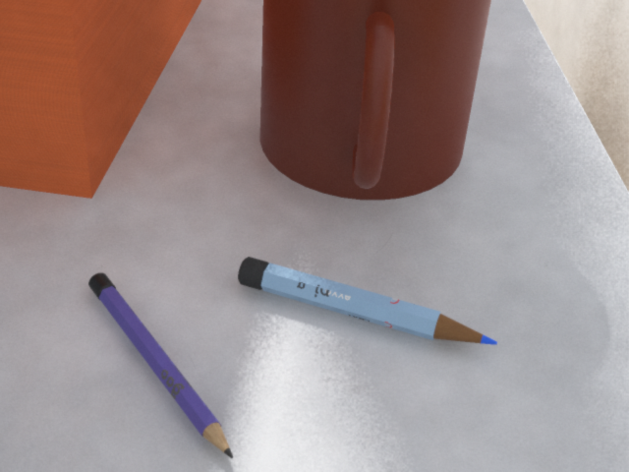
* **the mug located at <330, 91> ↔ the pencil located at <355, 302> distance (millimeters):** 84
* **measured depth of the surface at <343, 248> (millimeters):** 361
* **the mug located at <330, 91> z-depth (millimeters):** 358
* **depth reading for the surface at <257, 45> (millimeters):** 483
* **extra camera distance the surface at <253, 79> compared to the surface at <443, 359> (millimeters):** 138
